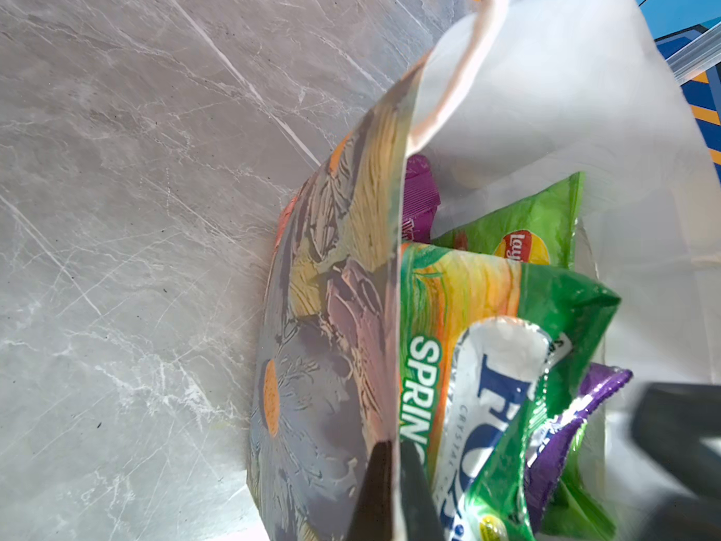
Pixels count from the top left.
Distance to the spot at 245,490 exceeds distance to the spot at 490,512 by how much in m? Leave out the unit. 0.190
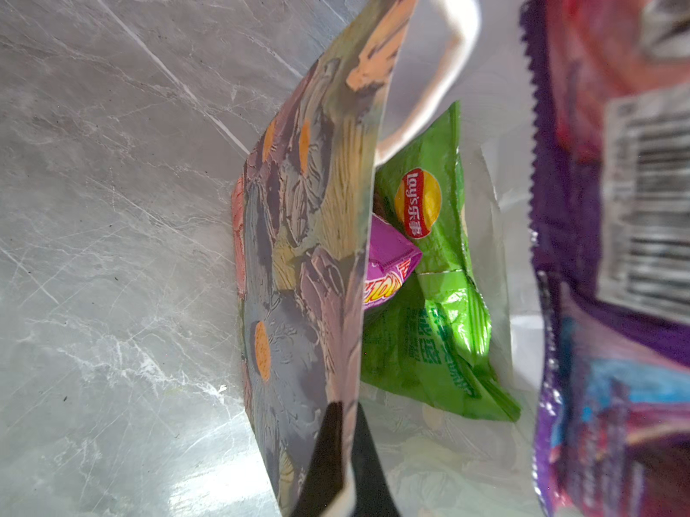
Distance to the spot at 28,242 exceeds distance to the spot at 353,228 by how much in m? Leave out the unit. 0.172
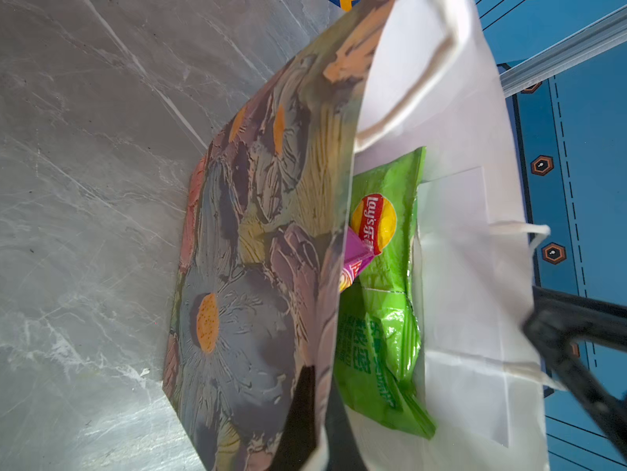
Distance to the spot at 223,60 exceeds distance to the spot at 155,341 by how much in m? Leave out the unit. 0.066
